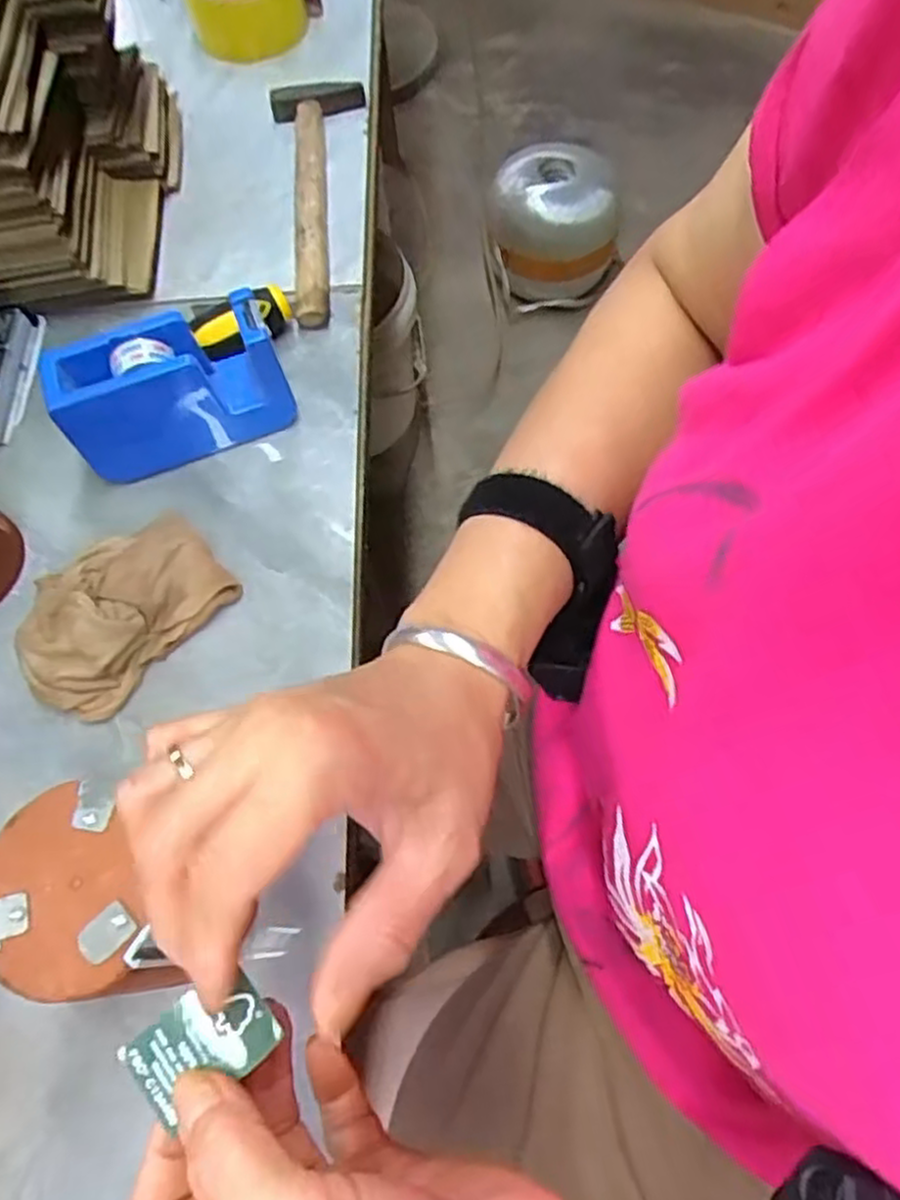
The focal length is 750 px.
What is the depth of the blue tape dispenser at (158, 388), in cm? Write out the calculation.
Edge pixels: (52, 421), (274, 343)
Real size across the view ~ 14.3 cm
Apparent size = sqrt((274 - 52)**2 + (421 - 343)**2) = 235 px
Depth = focal length * real size / apparent size = 750 * 14.3 / 235 = 45.6 cm
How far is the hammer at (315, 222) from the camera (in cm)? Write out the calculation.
Edge pixels: (317, 84), (317, 330)
Real size across the view ~ 18.6 cm
Apparent size = 330 - 84 = 246 px
Depth = focal length * real size / apparent size = 750 * 18.6 / 246 = 56.7 cm
